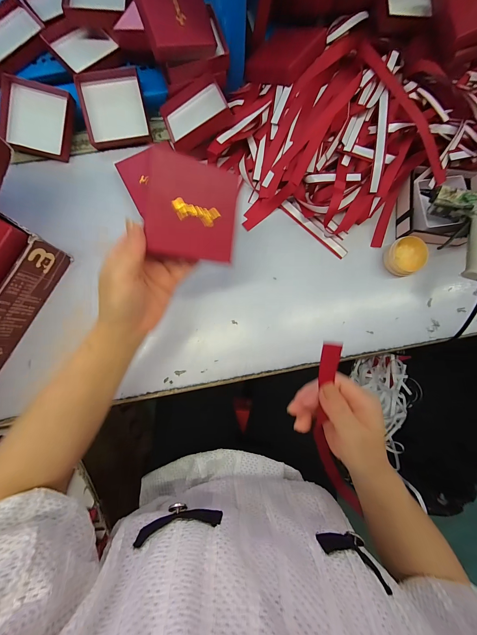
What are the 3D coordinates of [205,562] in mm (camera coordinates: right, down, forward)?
(-25, 186, 187)

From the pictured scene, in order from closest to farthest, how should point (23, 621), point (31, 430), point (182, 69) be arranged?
point (23, 621) < point (31, 430) < point (182, 69)

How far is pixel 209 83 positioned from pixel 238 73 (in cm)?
5.5

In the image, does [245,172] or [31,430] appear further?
[245,172]

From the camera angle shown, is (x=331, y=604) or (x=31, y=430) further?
(x=31, y=430)

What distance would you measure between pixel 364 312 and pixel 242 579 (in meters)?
0.334

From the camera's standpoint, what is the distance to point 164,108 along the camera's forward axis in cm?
37.7

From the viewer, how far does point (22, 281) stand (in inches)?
12.32

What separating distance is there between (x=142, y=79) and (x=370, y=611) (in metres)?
0.675

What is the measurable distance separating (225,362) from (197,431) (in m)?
0.248

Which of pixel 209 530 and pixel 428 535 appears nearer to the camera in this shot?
pixel 209 530

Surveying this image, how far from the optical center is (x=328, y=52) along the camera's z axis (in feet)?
1.198

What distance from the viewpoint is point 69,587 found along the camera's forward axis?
0.171m

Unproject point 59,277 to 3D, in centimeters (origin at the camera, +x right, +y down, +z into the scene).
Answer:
(-26.5, -5.9, 36.3)

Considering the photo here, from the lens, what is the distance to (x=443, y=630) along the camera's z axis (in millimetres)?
213

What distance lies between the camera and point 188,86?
0.364 m

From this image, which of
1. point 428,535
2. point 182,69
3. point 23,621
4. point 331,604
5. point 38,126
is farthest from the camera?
point 38,126

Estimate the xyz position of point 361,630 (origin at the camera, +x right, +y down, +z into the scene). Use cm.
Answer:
(8.5, 21.7, 17.0)

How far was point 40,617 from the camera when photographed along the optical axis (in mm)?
147

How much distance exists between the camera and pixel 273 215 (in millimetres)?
383

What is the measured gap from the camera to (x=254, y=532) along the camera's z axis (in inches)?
9.14

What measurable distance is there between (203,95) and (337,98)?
0.197 metres

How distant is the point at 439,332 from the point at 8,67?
76.8cm
